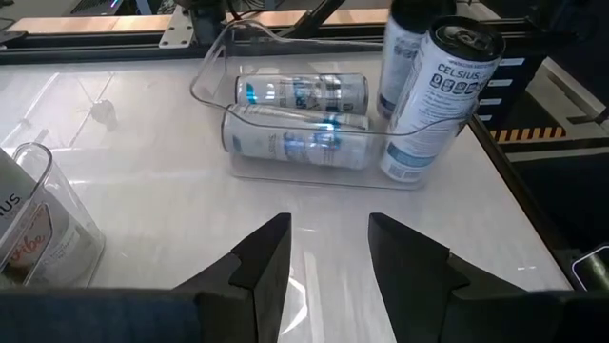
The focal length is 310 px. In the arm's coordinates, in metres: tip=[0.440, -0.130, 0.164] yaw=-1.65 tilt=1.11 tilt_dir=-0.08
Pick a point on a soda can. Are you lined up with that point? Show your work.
Soda can: at (458, 60)
Spot straight below the gripper: below the image
Offset right in the image ≈ 0.100 m
Offset up in the image ≈ 0.154 m
Image right, in the arm's axes = (cos(yaw), sin(yaw)) = (cos(-1.65), sin(-1.65)) = (-0.079, -0.997)
Image up, in the arm's axes = (-sin(yaw), cos(yaw)) = (0.997, -0.079)
Move = offset right * image right + offset up * image up = 0.100 * (-0.079, -0.997) + 0.154 * (0.997, -0.079) = (0.146, -0.112) m
Target = tip + move = (0.440, -0.130) + (0.146, -0.112) = (0.586, -0.242) m
Distance to move = sqrt(0.146^2 + (-0.112)^2) = 0.184 m
Lined up (within 0.02 m)? 0.184 >= 0.02, so no
